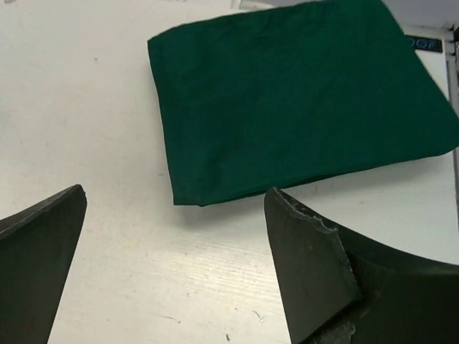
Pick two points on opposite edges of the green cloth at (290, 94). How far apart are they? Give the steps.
True size ≈ 37.6 cm
Opposite edges: (162, 122), (423, 66)
Size in the image = √((423 − 162)² + (122 − 66)²) = 267 px
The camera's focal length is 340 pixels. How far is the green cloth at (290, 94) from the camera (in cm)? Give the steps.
Distance from the camera = focal length × true size ÷ size in the image = 340 × 37.6 ÷ 267 = 47.9 cm
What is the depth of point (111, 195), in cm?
49.5
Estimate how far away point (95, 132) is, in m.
0.542
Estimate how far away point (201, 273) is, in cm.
44.1
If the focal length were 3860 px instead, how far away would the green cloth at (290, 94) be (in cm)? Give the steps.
Distance from the camera = focal length × true size ÷ size in the image = 3860 × 37.6 ÷ 267 = 543.6 cm
